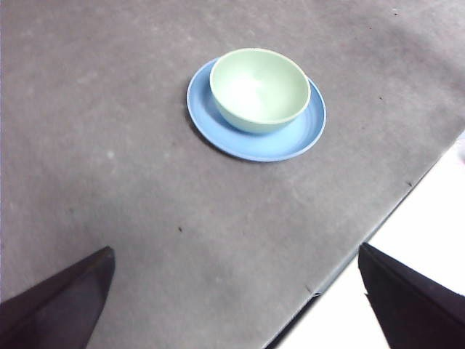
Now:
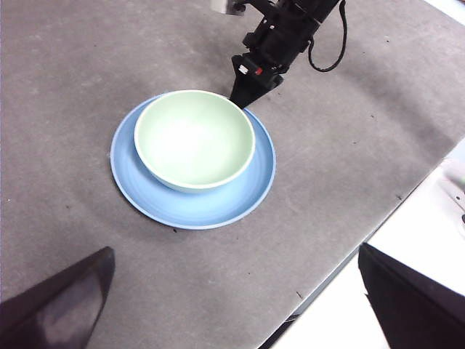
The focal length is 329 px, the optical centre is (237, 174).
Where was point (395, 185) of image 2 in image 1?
[405, 171]
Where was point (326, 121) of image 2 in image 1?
[332, 106]
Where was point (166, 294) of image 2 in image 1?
[176, 294]
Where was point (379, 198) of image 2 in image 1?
[389, 186]
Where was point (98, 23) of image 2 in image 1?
[92, 14]
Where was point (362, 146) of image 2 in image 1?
[370, 131]
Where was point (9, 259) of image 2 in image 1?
[19, 267]
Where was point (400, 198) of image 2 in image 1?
[411, 185]
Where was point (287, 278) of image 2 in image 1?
[296, 273]
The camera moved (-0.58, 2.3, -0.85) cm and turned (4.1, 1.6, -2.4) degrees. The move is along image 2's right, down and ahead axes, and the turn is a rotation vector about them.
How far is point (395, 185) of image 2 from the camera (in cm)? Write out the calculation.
In image 1: (405, 171)
Lens distortion: small
With the camera's turn undone = (405, 171) rotated by (-4.1, -1.6, 2.4) degrees = (393, 201)
Disparity in y = 201 - 185 = 16 px
Pixels from centre = 201 - 174 = 27 px
Depth = (focal length * move down - pixels from centre * move ahead) / disparity = (329 * 2.3 - 27 * (-0.85)) / 16 = (756.7 - (-22.95)) / 16 = 779.65 / 16 = 48.7 cm
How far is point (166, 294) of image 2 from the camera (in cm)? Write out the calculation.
In image 1: (176, 294)
Lens distortion: small
With the camera's turn undone = (176, 294) rotated by (-4.1, -1.6, 2.4) degrees = (159, 319)
Disparity in y = 319 - 294 = 25 px
Pixels from centre = 319 - 174 = 145 px
Depth = (focal length * move down - pixels from centre * move ahead) / disparity = (329 * 2.3 - 145 * (-0.85)) / 25 = (756.7 - (-123.25)) / 25 = 879.95 / 25 = 35.2 cm
